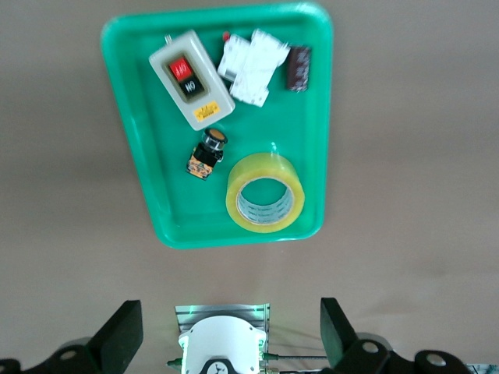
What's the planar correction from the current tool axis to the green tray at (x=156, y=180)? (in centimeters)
13.0 centimeters left and 5.2 centimeters up

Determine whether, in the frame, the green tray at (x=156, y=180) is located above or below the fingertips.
above

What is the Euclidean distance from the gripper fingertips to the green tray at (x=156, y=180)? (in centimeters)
~31.5 centimeters

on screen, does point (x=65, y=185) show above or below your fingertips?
above

